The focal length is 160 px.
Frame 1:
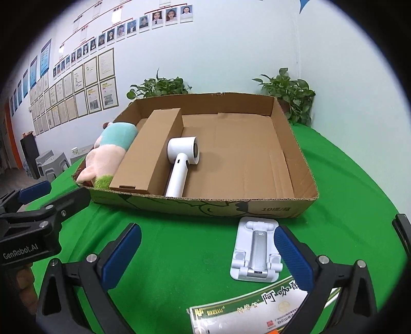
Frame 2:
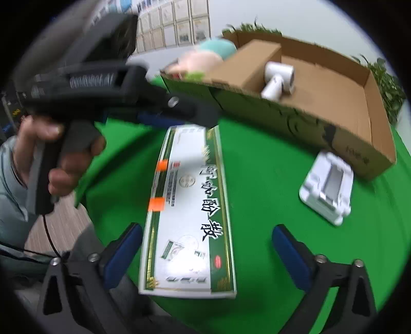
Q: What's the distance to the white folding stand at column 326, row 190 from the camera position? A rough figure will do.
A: 0.13 m
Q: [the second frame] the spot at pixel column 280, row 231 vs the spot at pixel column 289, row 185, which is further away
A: the spot at pixel column 289, row 185
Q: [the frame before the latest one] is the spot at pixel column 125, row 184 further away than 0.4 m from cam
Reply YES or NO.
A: NO
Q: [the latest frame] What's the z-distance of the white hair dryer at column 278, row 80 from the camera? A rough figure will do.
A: 0.23 m
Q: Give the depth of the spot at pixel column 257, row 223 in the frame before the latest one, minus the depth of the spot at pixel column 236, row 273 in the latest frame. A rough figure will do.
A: 0.10 m
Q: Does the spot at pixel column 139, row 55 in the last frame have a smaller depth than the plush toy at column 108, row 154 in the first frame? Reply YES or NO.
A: NO
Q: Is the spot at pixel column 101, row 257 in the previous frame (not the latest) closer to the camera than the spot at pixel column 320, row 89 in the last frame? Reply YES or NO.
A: YES
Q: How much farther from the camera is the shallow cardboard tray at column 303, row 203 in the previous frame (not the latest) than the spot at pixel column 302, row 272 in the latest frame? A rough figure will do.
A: 0.13 m
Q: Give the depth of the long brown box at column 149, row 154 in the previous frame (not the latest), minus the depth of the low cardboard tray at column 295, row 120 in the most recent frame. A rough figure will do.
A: 0.09 m
